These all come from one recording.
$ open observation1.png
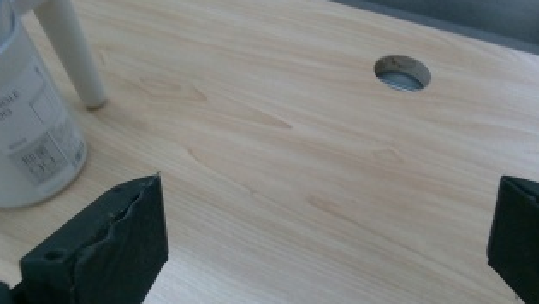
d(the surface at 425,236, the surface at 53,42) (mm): 260
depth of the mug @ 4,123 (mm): 189
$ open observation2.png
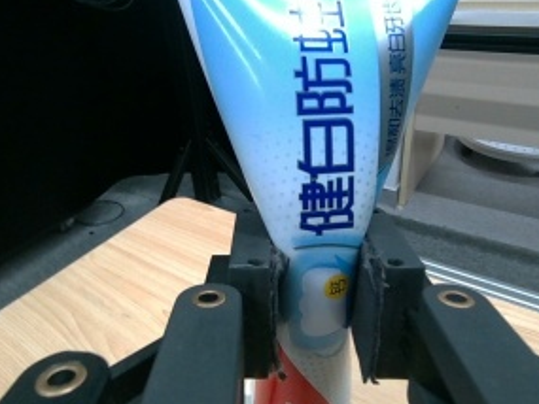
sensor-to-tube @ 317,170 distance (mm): 76
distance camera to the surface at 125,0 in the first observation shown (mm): 389
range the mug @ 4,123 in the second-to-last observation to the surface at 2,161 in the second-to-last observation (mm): 25
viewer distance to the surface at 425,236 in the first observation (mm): 222
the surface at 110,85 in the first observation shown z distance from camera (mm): 309
